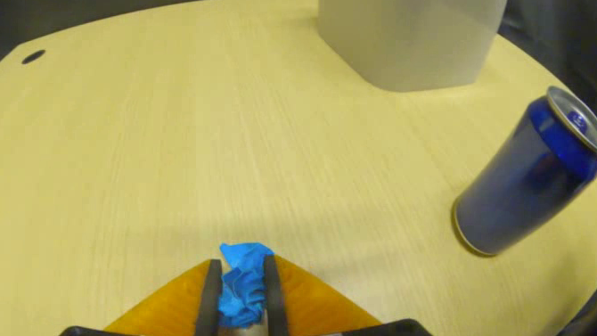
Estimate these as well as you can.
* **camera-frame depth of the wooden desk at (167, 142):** 219 millimeters
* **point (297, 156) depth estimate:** 221 millimeters
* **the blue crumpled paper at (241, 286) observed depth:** 127 millimeters
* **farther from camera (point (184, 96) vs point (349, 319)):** point (184, 96)
